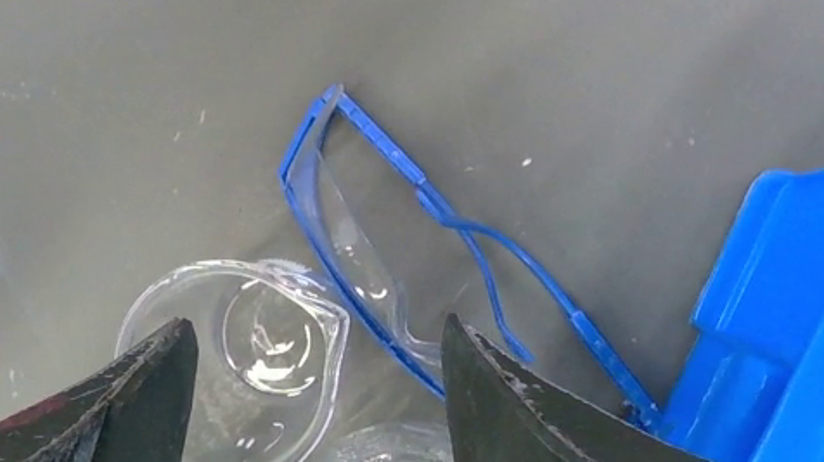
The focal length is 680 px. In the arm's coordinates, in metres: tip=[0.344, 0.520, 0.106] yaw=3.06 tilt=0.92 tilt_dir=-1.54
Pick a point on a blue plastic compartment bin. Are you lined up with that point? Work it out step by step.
Blue plastic compartment bin: at (791, 315)
Spot straight below the gripper: (355, 310)
Offset right in the image: about 0.111 m
Offset up in the image: about 0.004 m
Image right, in the arm's axes = (cos(yaw), sin(yaw)) = (cos(3.06), sin(3.06)) = (-0.997, 0.082)
Image up, in the arm's axes = (-sin(yaw), cos(yaw)) = (-0.082, -0.997)
Move = offset right * image right + offset up * image up = 0.111 * (-0.997, 0.082) + 0.004 * (-0.082, -0.997) = (-0.111, 0.005) m
Target = tip + move = (0.344, 0.520) + (-0.111, 0.005) = (0.233, 0.525) m
Distance to move = sqrt((-0.111)^2 + 0.005^2) = 0.111 m
Lined up (within 0.02 m)? 0.111 >= 0.02, so no
